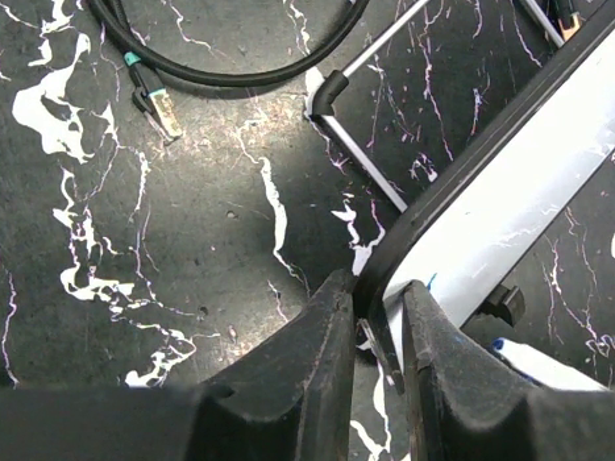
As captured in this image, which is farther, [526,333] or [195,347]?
[526,333]

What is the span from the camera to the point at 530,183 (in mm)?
177

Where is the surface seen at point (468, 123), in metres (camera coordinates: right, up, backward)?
(0.096, 0.064, -0.327)

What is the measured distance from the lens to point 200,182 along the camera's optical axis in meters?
0.291

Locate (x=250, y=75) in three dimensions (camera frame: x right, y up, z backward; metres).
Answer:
(-0.026, 0.074, -0.275)

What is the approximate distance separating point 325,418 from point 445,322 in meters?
0.038

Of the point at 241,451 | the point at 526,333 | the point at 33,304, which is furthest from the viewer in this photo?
the point at 526,333

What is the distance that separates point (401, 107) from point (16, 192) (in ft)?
0.637

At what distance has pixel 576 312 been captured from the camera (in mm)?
353

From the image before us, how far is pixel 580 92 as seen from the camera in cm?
14.4

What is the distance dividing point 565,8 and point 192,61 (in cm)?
22.5

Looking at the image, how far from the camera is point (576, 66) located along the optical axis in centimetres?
12.4

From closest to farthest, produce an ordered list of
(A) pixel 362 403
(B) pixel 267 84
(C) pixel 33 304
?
(C) pixel 33 304, (B) pixel 267 84, (A) pixel 362 403

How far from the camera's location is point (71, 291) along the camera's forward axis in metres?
0.279

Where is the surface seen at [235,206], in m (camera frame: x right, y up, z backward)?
(-0.035, 0.013, -0.296)

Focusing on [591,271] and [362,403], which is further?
[591,271]

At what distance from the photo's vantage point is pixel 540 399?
0.105 ft

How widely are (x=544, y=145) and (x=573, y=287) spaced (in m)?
0.231

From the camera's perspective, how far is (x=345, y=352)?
0.356 feet

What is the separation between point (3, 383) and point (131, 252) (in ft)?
0.257

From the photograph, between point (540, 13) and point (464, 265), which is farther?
point (540, 13)

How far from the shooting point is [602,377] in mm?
361

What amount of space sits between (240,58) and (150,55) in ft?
0.148
